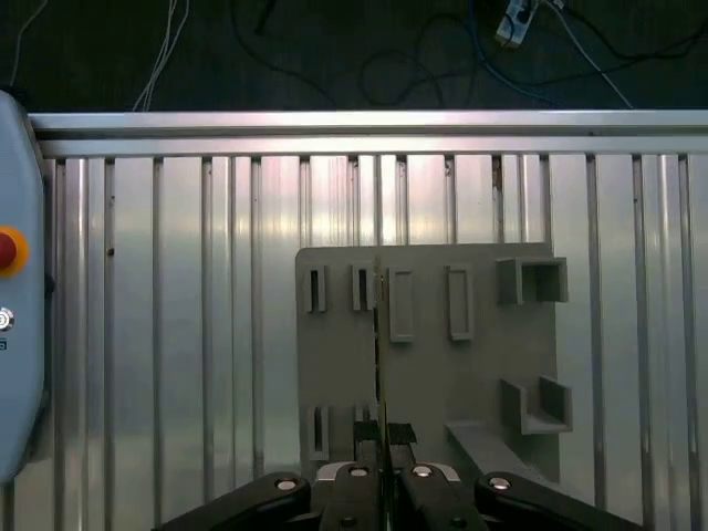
<question>how about the dark floor at (333, 56), is it farther than 300 cm from the camera</question>
<answer>No.</answer>
<question>Tell me the distance between the spot at (321, 33) and the spot at (526, 505). Tell me briefly.</question>
<answer>Roughly 131.9 cm.</answer>
<question>how far away is the spot at (321, 33) from the camera in this shot
Tell me briefly.</question>
<answer>Estimated at 120.2 cm.</answer>
<question>does the camera sit more than 19 cm from the pale control box at (22, 333)</question>
<answer>Yes.</answer>
<question>How far away from the viewer does the spot at (145, 194) sit? Tell me briefly.</question>
<answer>It's 35.7 cm away.</answer>
